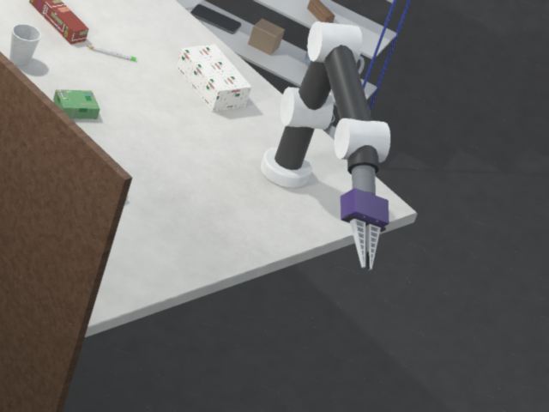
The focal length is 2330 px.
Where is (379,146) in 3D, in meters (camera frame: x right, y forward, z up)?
(0.220, 4.882, 0.125)

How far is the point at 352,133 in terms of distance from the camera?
15.946ft

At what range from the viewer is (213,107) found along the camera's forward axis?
5.382 metres

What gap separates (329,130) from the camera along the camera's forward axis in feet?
21.751

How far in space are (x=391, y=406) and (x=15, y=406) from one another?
1.272 metres

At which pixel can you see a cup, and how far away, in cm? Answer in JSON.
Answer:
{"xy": [23, 44], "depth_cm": 527.7}

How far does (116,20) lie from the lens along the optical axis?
558.7 cm

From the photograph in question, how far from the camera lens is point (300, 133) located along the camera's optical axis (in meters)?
5.169

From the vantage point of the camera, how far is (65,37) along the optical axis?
545.6 centimetres

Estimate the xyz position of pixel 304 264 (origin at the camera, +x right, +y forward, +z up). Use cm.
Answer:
(7.9, 618.0, -15.6)

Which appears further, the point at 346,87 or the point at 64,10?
the point at 64,10

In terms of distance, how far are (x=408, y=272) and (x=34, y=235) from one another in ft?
6.000

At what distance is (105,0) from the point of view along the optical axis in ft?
18.517

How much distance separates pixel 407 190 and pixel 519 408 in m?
0.884

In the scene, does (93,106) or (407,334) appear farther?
(407,334)

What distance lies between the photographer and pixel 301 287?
240.02 inches

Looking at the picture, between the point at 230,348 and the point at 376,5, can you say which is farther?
the point at 376,5

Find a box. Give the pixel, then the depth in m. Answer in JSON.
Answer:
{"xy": [77, 103], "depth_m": 5.214}
